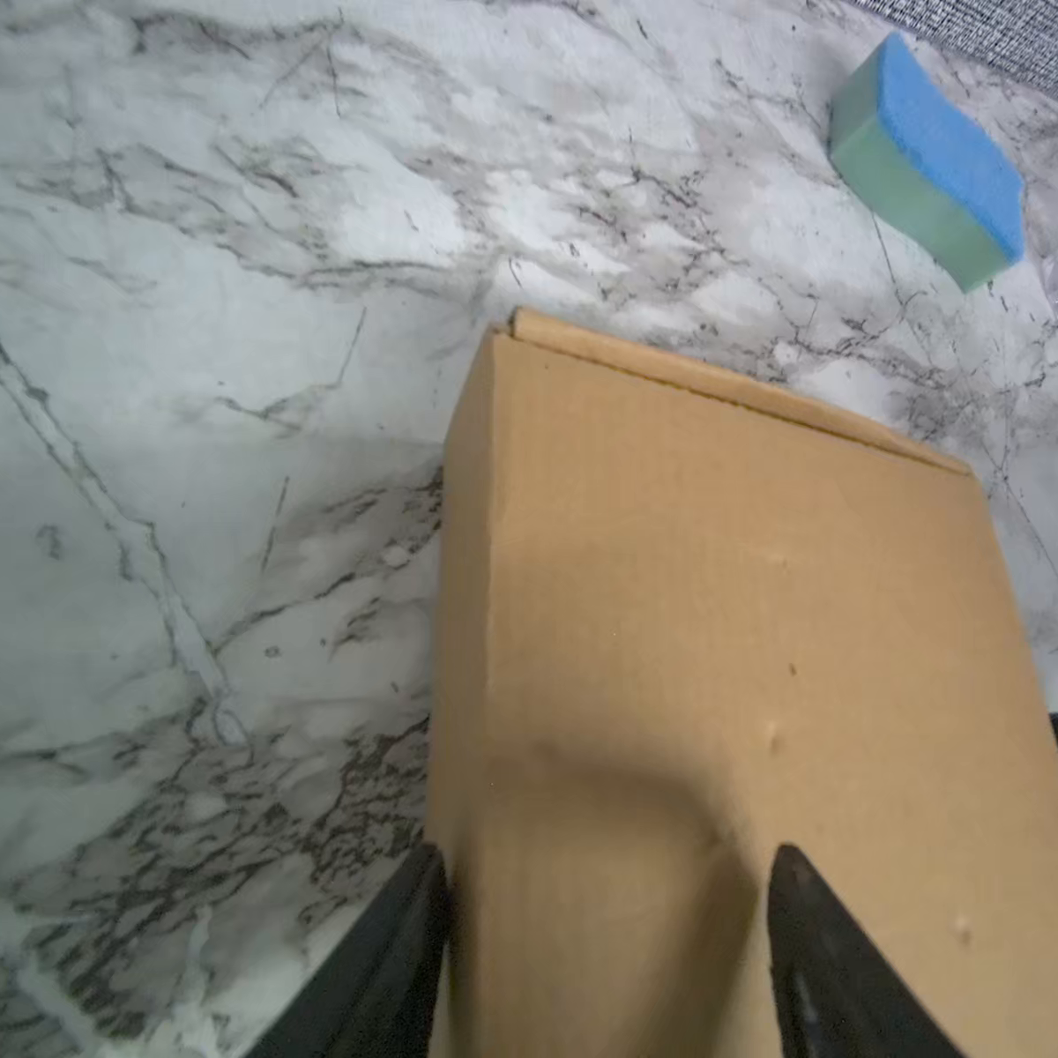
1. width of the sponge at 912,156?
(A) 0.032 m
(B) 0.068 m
B
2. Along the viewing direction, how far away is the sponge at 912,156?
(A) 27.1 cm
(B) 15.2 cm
A
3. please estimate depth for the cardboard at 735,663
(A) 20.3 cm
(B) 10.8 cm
B
